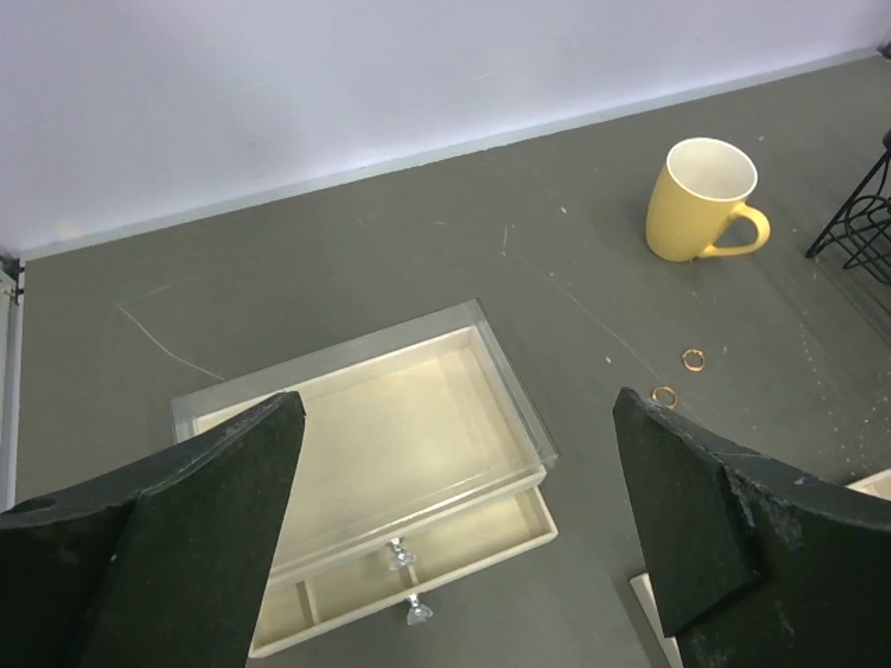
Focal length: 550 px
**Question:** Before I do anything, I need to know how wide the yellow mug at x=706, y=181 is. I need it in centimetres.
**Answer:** 8.6

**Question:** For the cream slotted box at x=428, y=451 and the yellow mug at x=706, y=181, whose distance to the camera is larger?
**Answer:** yellow mug

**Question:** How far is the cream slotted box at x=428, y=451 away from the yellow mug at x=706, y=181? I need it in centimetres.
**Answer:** 37.7

